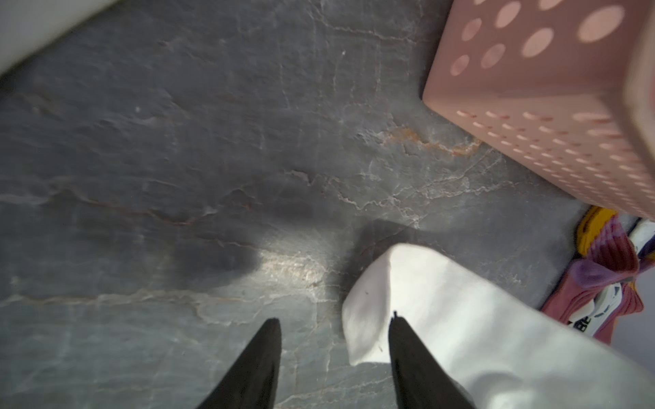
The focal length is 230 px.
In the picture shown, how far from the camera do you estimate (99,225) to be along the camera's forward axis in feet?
0.285

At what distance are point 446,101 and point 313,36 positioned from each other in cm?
7.0

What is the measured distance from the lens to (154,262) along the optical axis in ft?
0.320

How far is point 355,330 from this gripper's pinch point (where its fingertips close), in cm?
3.8

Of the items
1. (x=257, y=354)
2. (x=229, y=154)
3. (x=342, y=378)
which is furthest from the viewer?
(x=342, y=378)

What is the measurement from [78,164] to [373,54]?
127mm

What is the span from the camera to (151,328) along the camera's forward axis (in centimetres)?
10.4

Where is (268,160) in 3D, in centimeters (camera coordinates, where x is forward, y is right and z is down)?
(10.6, -2.8, -1.8)

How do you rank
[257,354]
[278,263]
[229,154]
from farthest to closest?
[278,263] > [229,154] > [257,354]

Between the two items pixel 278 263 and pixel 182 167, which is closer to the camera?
pixel 182 167

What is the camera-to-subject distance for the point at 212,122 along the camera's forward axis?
93 mm

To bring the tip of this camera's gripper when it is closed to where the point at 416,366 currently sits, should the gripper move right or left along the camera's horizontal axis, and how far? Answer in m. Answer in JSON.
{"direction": "right", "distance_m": 0.024}

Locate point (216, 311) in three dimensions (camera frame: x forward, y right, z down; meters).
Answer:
(0.115, -0.057, 0.051)

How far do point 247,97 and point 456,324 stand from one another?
0.565 feet

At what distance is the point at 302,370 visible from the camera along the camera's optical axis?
0.149 metres

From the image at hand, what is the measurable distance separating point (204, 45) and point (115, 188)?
0.060 m

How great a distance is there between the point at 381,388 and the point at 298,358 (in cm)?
9.4

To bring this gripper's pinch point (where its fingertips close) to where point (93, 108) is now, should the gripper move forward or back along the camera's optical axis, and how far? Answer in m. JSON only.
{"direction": "back", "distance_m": 0.017}

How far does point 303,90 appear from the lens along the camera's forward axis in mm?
104

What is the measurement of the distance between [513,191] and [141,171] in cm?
25.2

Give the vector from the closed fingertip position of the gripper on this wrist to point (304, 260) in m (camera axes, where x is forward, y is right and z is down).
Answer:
(0.032, -0.014, -0.020)

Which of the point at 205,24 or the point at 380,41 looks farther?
the point at 380,41

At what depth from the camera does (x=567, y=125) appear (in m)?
0.090

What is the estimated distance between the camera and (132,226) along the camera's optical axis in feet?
0.299

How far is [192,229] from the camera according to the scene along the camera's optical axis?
0.329ft

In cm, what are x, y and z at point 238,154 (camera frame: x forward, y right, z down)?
(10.0, -4.0, -1.9)
